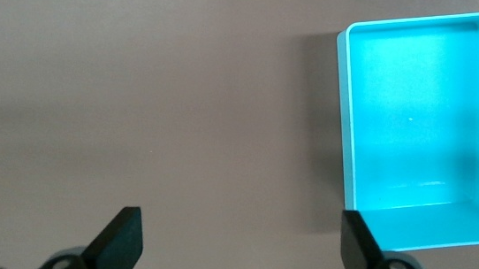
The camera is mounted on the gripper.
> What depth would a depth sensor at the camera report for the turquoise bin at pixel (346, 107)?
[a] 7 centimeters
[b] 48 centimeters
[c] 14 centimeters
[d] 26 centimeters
[b]
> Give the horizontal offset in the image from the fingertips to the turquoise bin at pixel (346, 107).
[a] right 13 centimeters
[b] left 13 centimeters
[a]
